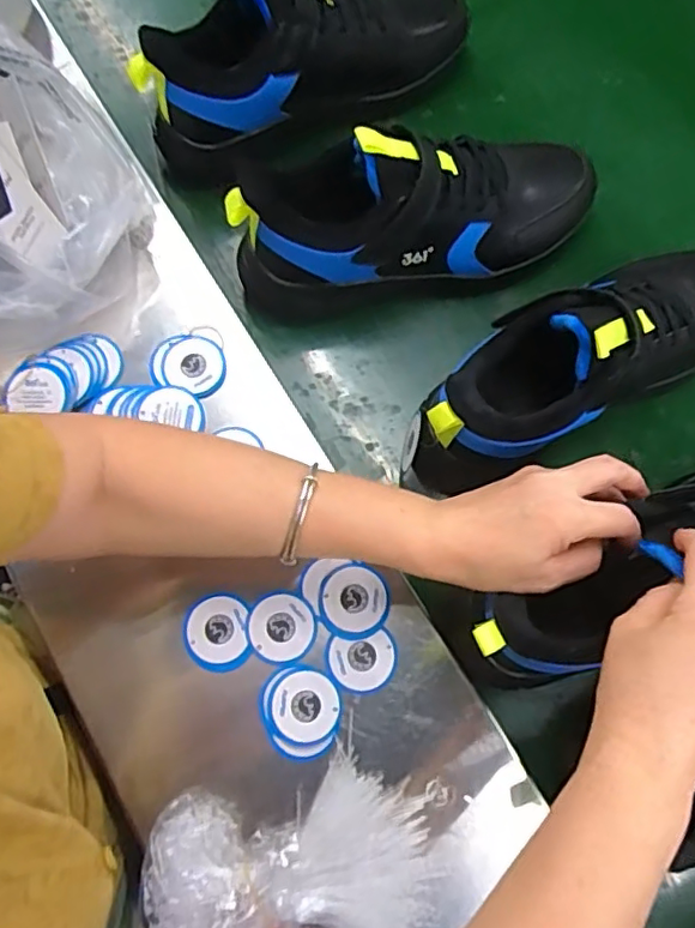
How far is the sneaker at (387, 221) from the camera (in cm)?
52.0
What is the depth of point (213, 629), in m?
0.452
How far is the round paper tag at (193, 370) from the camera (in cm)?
50.7
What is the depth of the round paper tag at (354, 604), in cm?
47.0
